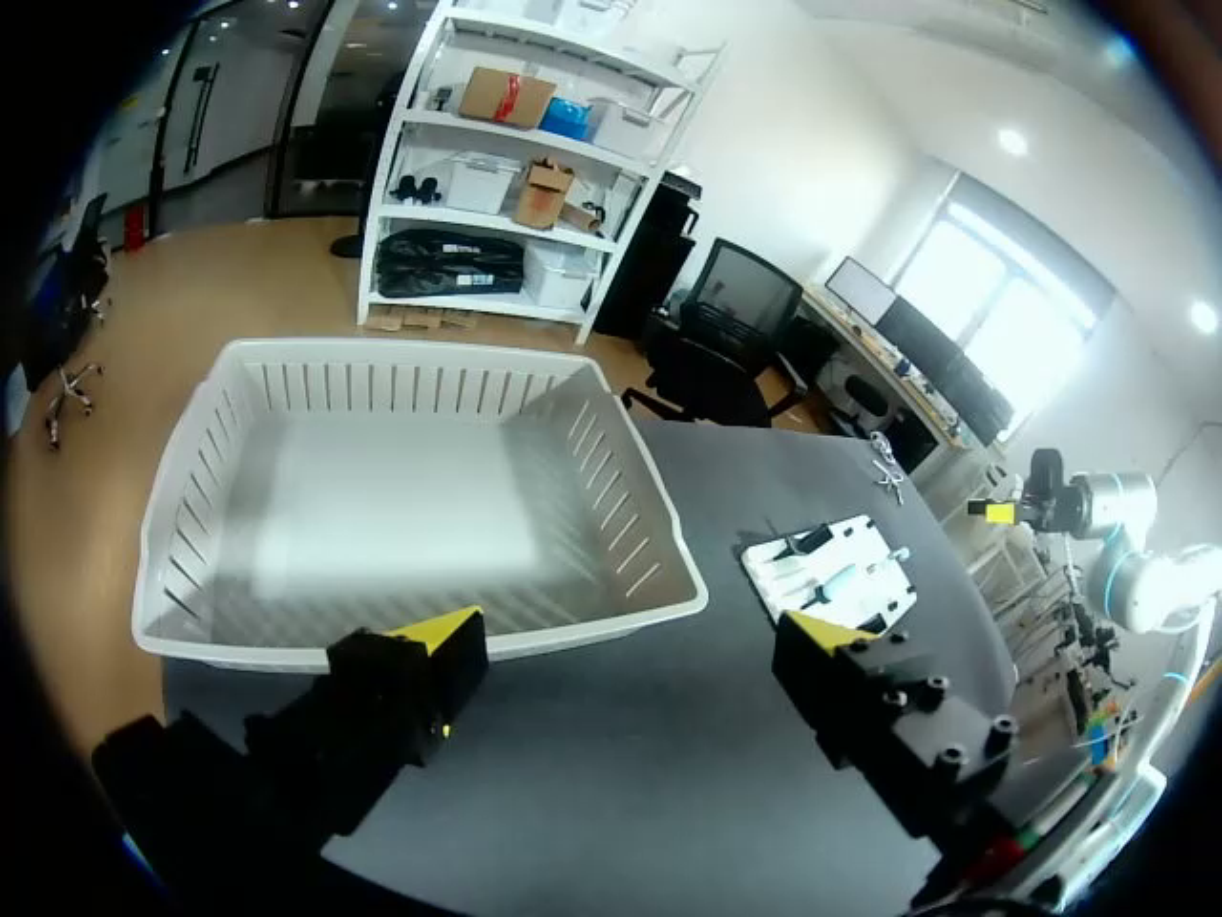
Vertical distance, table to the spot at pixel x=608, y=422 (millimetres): 74
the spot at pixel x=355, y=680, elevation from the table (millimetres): 173
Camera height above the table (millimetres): 258
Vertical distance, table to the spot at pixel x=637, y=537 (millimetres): 47
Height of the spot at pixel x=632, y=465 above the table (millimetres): 73
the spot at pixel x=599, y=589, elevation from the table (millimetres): 0
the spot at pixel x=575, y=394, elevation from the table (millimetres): 61
